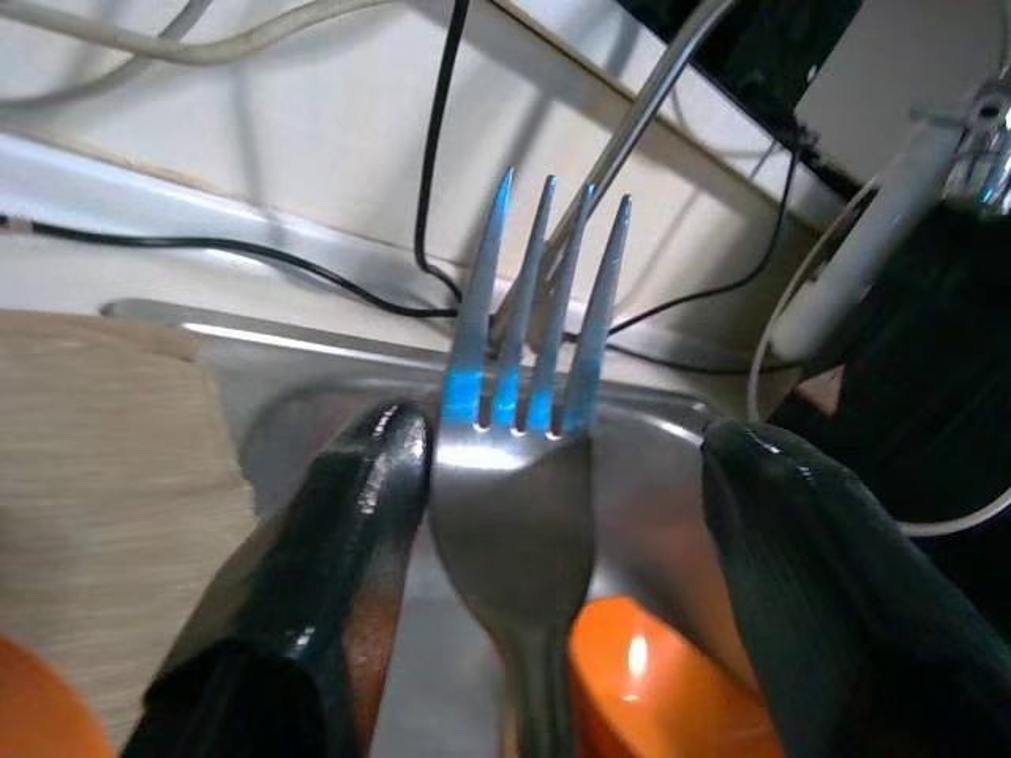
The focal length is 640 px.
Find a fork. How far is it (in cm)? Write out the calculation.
Location: (511, 472)
Edges: (435, 455), (589, 470)
Size in the image = √((589 − 435)² + (470 − 455)²) = 155 px
Real size ≈ 2.5 cm
Distance from the camera = focal length × real size ÷ size in the image = 640 × 2.5 ÷ 155 = 10.3 cm
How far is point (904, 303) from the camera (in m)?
0.565
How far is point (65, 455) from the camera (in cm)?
21.1
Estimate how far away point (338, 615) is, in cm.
6.1
